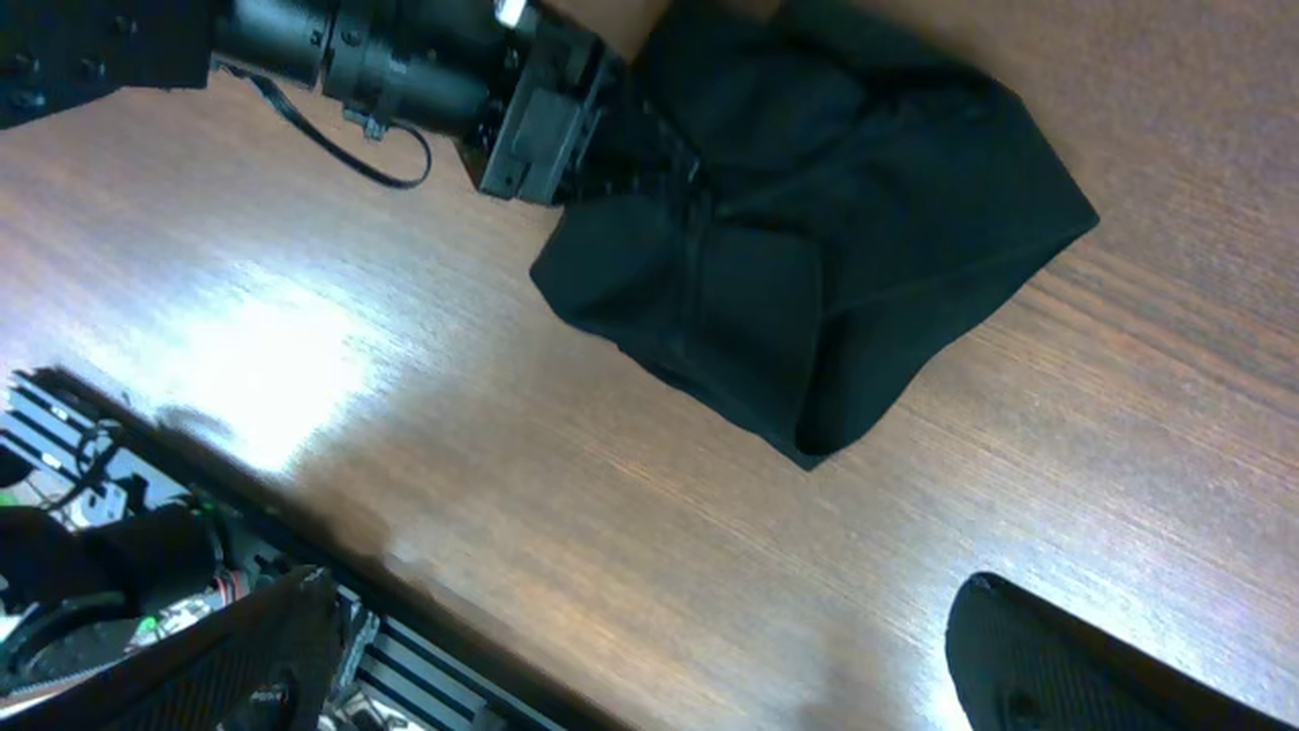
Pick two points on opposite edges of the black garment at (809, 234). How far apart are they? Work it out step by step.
Real size ~ 19.9 cm
Opposite edges: (706, 404), (925, 45)
Apparent size = sqrt((925 - 706)**2 + (404 - 45)**2) = 421 px
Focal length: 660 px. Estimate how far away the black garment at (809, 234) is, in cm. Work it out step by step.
Depth = focal length * real size / apparent size = 660 * 19.9 / 421 = 31.2 cm
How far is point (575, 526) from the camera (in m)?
0.387
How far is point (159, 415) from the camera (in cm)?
47.2
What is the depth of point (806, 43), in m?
0.315
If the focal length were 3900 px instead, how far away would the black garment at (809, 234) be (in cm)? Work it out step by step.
Depth = focal length * real size / apparent size = 3900 * 19.9 / 421 = 184.3 cm
